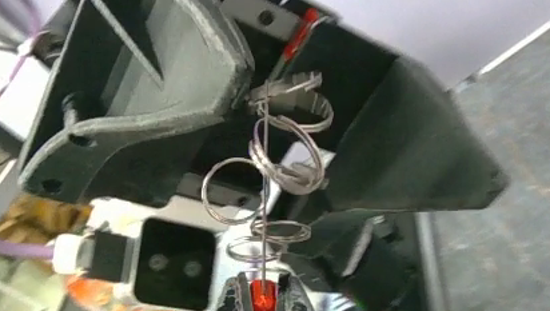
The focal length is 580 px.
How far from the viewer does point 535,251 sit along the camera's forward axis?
431 mm

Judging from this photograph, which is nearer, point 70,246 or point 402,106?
point 402,106

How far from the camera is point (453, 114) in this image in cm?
19.7

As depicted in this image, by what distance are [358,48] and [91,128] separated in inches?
4.12

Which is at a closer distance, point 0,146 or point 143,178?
point 143,178

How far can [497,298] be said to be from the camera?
429mm

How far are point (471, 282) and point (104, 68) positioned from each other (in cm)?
36.6

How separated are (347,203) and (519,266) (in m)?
0.27

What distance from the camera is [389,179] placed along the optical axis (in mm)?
211

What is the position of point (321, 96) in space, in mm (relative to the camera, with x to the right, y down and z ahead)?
(18, -22, 229)

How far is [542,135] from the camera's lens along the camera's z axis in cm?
50.5

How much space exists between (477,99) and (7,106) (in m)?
0.45

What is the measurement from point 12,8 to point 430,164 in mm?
659

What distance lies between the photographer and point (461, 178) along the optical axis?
183 millimetres

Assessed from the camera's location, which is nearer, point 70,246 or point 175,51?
point 175,51

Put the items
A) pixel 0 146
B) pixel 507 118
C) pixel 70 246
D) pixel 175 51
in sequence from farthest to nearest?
pixel 507 118 > pixel 0 146 > pixel 70 246 > pixel 175 51

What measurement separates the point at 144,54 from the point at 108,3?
0.03 meters

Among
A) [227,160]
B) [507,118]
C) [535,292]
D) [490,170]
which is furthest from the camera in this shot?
[507,118]

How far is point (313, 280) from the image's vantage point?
45.3 centimetres

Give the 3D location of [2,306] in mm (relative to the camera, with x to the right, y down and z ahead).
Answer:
(-2181, 1202, 4479)

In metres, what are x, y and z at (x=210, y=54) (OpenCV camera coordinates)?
(-0.015, -0.023, 0.136)

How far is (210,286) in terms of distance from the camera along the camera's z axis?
0.913 feet

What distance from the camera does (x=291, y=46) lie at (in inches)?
8.72
